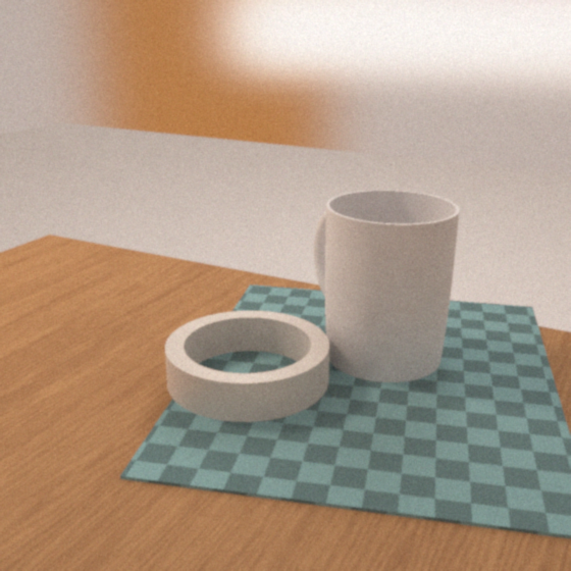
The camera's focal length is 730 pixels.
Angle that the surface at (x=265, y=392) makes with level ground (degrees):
90
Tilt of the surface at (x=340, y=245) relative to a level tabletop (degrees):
90
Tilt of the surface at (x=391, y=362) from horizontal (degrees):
86
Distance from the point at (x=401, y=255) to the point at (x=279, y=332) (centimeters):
10
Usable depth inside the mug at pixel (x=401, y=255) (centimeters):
10
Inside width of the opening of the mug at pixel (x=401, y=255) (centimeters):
8
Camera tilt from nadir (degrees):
69
